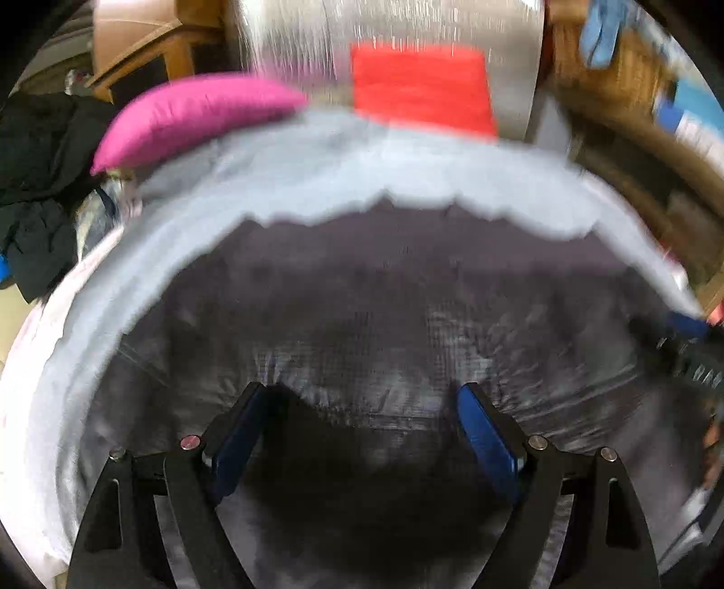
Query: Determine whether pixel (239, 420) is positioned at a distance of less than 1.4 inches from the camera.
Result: No.
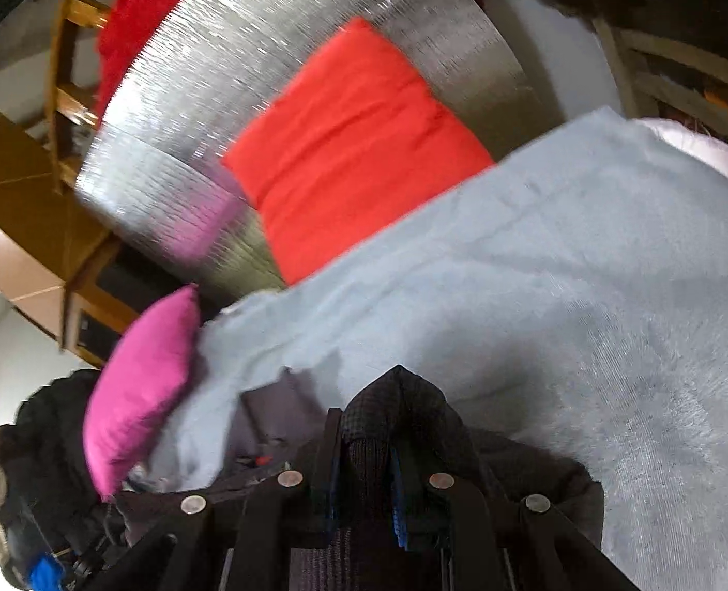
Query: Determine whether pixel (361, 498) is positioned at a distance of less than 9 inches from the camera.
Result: Yes.
